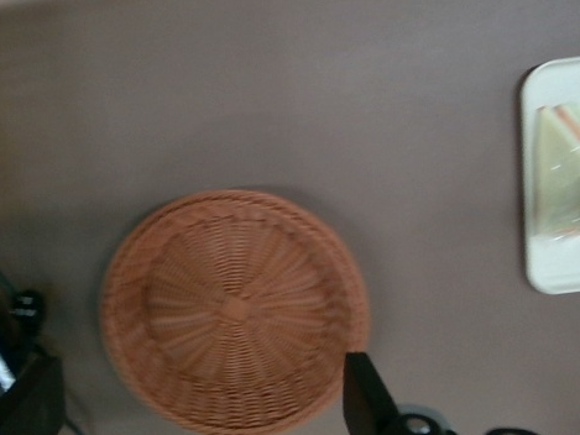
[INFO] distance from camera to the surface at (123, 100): 52.6 centimetres
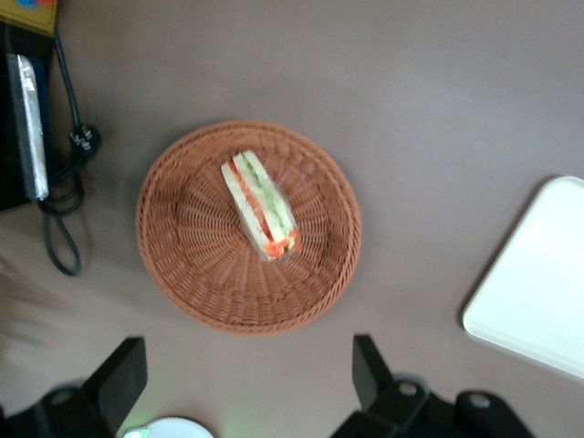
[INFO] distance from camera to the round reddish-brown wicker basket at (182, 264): 51.1 centimetres
